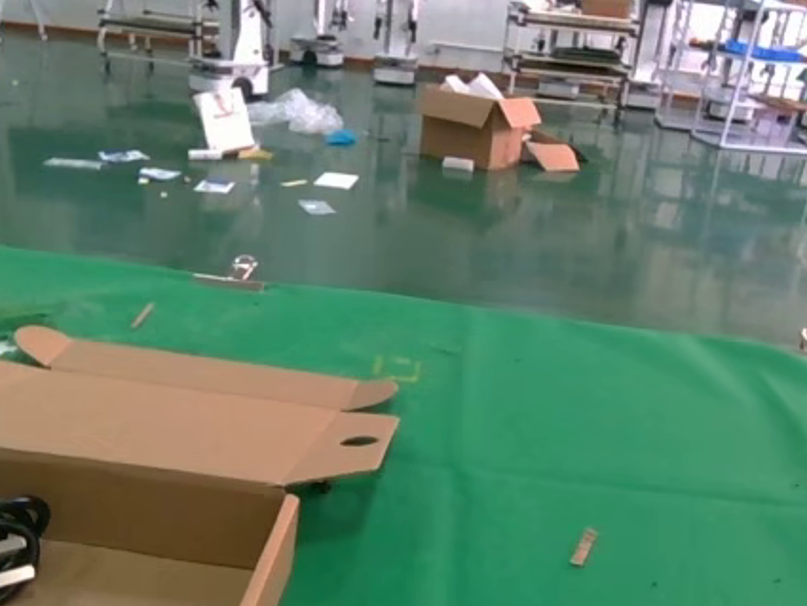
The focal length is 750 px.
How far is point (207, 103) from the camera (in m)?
3.774
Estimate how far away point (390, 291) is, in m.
2.686
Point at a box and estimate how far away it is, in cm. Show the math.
Location: (479, 130)
Edge pixels: (422, 123), (522, 136)
Size in the image = sqrt((522 - 422)**2 + (136 - 123)**2) = 101 px
Actual size ~ 55.6 cm
Distance = focal length * actual size / size in the image = 750 * 55.6 / 101 = 412.9 cm
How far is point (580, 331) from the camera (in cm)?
72.7
